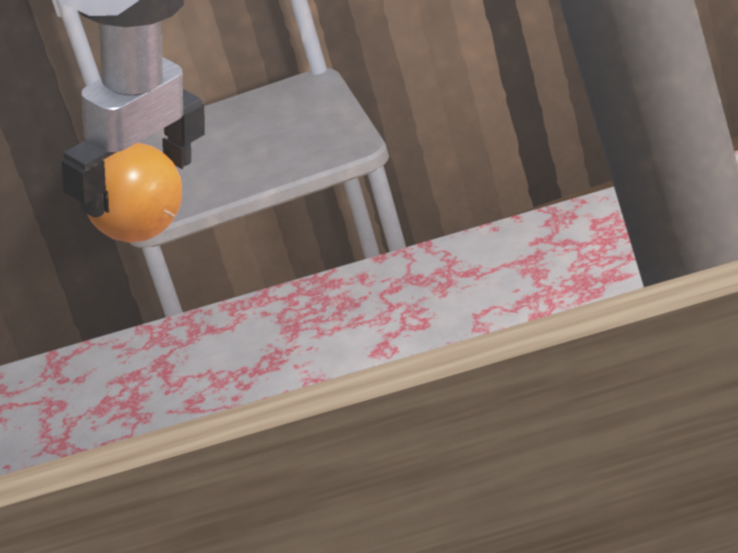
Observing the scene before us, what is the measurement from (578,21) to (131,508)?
68.9cm

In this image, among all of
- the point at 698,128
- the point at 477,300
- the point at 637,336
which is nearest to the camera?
the point at 637,336

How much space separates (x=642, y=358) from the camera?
28.29 inches

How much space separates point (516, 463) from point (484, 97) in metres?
3.203

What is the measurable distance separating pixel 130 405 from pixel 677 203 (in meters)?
0.690

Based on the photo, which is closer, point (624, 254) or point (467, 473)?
point (467, 473)

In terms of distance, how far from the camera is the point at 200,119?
1642 mm

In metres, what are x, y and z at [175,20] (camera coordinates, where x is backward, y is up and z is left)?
(-3.697, 0.452, 0.341)

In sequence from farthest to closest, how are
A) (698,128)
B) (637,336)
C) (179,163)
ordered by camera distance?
(179,163)
(698,128)
(637,336)

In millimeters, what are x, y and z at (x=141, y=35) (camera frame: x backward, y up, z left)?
(-1527, 176, 166)

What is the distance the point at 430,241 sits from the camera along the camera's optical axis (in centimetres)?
201.7

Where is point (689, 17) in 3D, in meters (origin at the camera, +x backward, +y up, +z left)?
(-1.328, 0.164, -0.203)

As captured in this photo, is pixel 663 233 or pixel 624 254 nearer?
pixel 663 233

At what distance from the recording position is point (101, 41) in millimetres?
1542

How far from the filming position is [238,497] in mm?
722

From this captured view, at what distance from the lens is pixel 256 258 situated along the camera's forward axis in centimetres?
393.6

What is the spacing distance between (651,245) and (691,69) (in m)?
0.127

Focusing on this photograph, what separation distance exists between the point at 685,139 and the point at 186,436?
2.288 feet

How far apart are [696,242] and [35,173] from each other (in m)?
2.518

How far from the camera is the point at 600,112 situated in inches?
53.56

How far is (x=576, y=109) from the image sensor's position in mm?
3961

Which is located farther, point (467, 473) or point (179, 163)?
point (179, 163)

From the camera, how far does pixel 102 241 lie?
3.846 m
